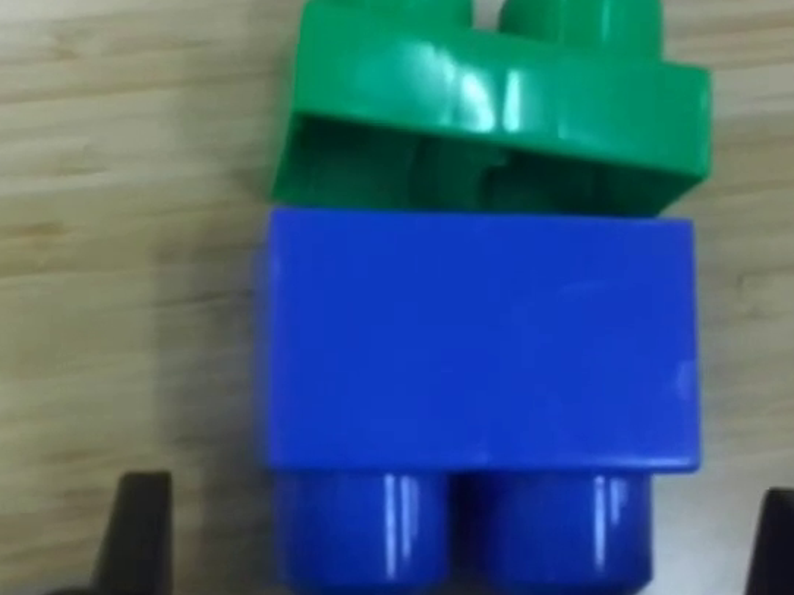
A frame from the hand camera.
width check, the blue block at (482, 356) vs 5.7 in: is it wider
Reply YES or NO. NO
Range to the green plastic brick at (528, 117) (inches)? Its depth is about 6.0 in.
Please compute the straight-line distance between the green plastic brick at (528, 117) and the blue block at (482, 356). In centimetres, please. 3.5 cm
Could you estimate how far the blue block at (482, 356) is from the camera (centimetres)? Depth: 15.2 cm.
